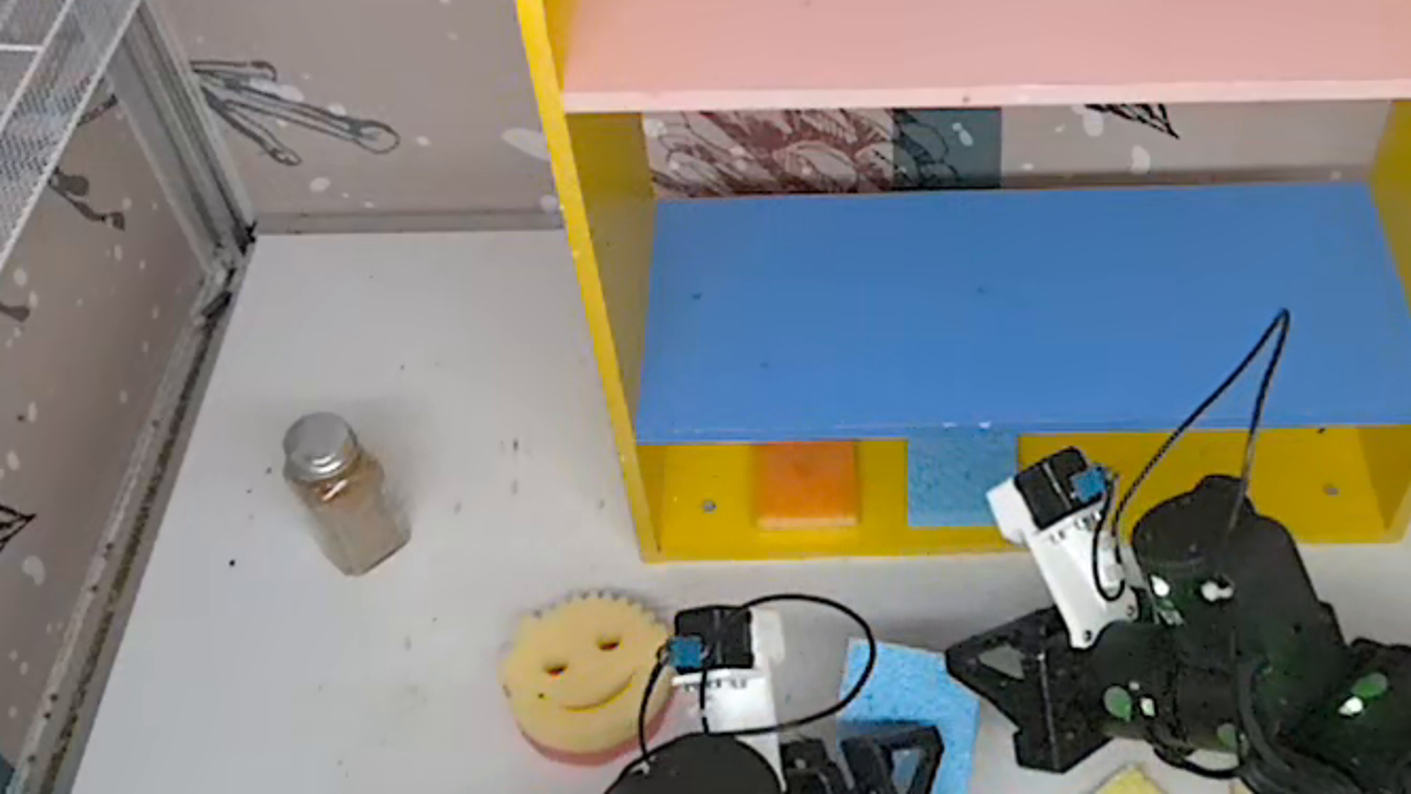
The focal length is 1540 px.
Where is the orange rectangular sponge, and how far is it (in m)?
(803, 487), 1.045 m
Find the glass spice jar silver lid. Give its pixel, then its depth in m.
(357, 510), 0.983 m
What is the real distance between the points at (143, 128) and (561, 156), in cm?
58.3
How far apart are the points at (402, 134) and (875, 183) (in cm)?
37.7
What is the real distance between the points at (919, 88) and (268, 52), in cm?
65.9
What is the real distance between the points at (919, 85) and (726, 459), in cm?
41.0
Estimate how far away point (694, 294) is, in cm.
99.1
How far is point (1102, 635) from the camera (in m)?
0.76
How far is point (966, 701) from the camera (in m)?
0.83
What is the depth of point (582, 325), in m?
0.86
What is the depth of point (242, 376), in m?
1.15
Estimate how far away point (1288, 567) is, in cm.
66.3
